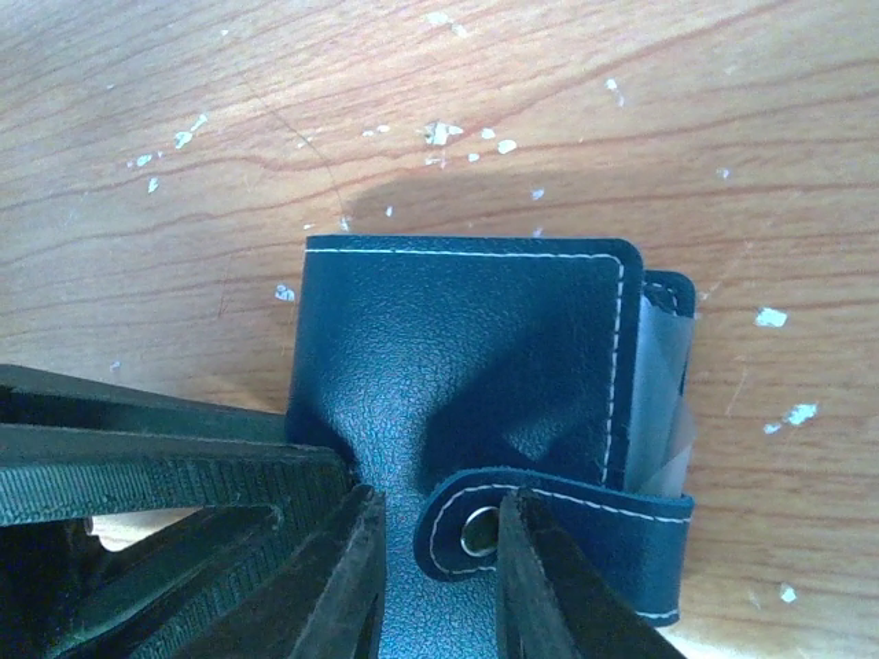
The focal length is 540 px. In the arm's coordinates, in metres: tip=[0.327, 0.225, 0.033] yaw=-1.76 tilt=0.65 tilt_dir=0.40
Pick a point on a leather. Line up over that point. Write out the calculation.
Leather: at (471, 360)
Where the gripper would land: (447, 509)
Gap right in the picture ≈ 0.003 m
Gap up in the picture ≈ 0.027 m
Picture right, in the arm's axes = (cos(yaw), sin(yaw)) = (cos(-1.76), sin(-1.76)) = (-0.188, -0.982)
Picture up, in the arm's axes = (-sin(yaw), cos(yaw)) = (0.982, -0.188)
Move = gap right × picture right + gap up × picture up = 0.003 × (-0.188, -0.982) + 0.027 × (0.982, -0.188) = (0.026, -0.008) m
Goal = tip + move = (0.327, 0.225) + (0.026, -0.008) = (0.353, 0.217) m
Length of the move = √(0.026² + (-0.008)²) = 0.027 m
Lined up before the move (within 0.02 m)? 0.027 ≥ 0.02, so no
